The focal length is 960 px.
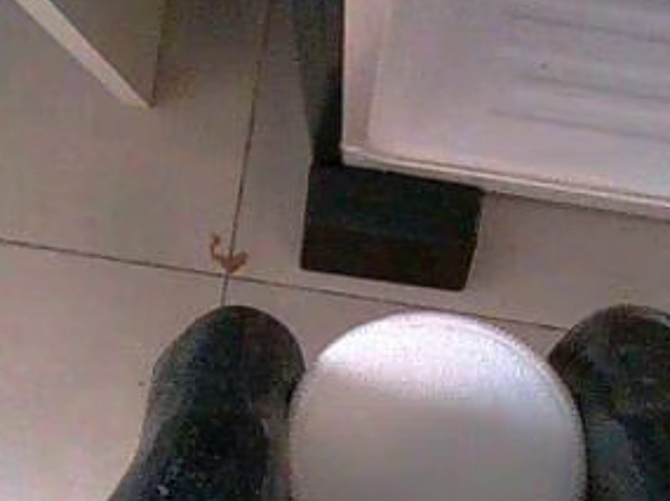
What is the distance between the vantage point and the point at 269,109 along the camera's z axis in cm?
66.9

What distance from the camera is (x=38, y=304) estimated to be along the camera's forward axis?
25.98 inches

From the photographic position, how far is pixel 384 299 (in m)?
0.658

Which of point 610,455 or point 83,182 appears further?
point 83,182

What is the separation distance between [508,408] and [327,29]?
0.278 m

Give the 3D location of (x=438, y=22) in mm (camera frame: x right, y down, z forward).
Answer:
(59, -131, 561)

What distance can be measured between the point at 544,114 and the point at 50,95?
1.100 feet

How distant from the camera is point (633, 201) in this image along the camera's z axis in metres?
0.581

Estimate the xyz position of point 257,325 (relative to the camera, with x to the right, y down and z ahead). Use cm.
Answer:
(-0.8, 0.7, 9.4)

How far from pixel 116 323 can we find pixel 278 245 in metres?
0.123

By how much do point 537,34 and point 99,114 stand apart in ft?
0.981

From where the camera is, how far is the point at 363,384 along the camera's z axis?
0.085 meters

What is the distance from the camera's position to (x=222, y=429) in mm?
76

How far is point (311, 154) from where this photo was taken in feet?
2.012

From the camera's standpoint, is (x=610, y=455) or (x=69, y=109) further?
(x=69, y=109)

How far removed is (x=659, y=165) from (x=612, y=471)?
1.728 feet

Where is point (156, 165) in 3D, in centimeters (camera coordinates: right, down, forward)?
(-12.3, -5.7, 66.7)

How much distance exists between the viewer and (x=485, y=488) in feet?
0.259

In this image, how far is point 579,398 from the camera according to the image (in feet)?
0.283

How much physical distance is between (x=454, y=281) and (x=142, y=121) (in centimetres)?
24.1
